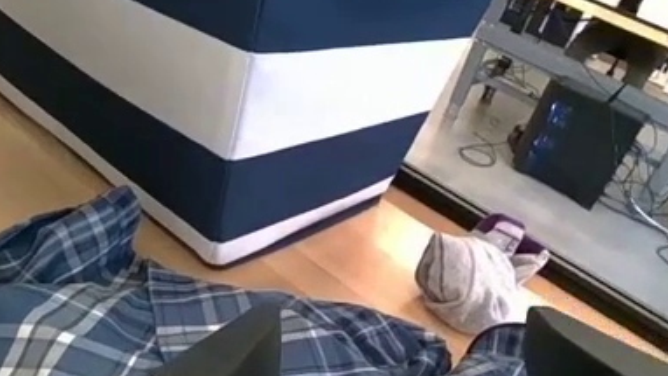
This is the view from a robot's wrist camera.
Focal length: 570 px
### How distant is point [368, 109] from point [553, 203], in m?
2.352 m.

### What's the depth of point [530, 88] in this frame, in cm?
289.1 cm.

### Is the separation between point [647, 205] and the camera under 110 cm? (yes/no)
No.

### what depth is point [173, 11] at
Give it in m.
0.299 m.

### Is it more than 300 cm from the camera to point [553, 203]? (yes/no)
No.

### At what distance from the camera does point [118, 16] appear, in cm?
32.6 cm.

